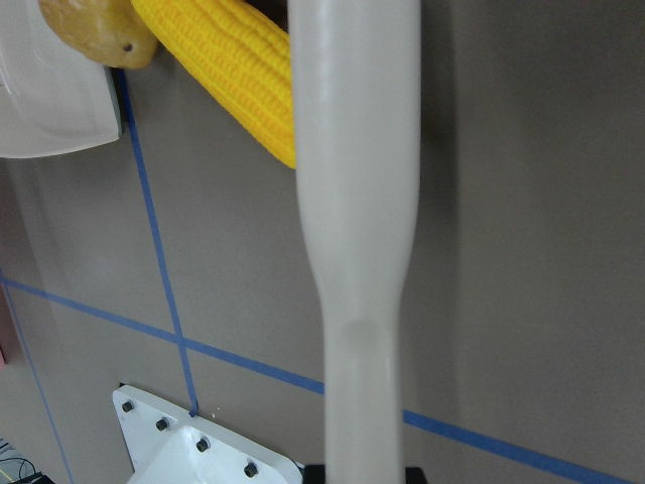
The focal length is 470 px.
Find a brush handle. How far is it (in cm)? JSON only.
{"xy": [355, 47], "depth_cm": 11.2}
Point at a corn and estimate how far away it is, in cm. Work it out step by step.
Position in the image: (225, 42)
Edges: (207, 90), (274, 23)
Apparent size = sqrt((274 - 207)**2 + (90 - 23)**2) = 95 px
Physical size ~ 4.8 cm
Depth = focal length * physical size / apparent size = 470 * 4.8 / 95 = 23.7 cm
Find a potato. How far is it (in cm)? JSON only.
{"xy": [104, 29], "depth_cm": 27.9}
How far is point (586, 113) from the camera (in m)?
0.185
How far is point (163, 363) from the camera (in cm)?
45.3
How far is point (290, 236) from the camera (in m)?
0.300
